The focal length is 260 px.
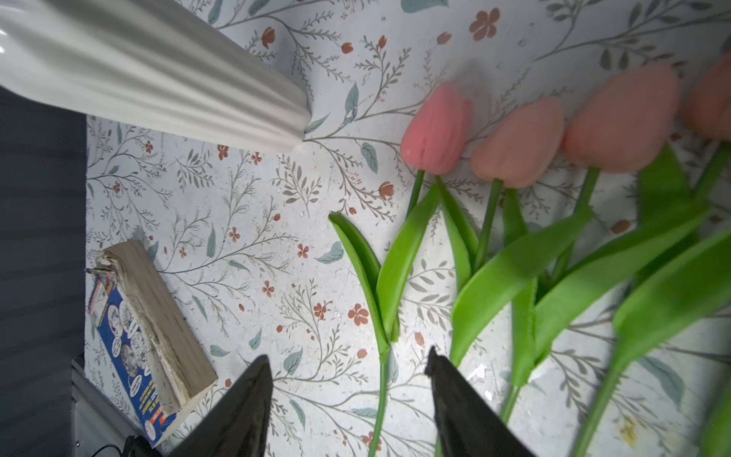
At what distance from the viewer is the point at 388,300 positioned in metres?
0.17

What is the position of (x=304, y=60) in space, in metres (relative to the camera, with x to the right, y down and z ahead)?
(-0.041, -0.124, 0.209)

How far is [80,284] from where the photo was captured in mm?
436

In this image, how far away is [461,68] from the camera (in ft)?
0.53

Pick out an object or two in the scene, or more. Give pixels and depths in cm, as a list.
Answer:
- tulips [434, 130]: 14.1 cm
- white ribbed vase [158, 79]: 11.2 cm

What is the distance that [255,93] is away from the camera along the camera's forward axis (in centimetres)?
15.6

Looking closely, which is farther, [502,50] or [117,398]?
[117,398]

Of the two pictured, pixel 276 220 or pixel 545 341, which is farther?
pixel 276 220

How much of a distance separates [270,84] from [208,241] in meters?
0.18

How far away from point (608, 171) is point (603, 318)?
76 millimetres

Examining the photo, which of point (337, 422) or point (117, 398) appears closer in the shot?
point (337, 422)

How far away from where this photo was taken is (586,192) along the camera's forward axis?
126 millimetres

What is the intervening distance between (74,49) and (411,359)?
226 millimetres

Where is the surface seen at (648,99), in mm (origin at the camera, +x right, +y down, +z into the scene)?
(120, -47, 104)

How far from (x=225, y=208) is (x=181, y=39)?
6.54 inches

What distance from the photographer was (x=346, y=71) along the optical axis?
19.3 centimetres

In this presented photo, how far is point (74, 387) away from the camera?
1.482 ft

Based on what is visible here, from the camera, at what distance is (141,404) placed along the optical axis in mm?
302
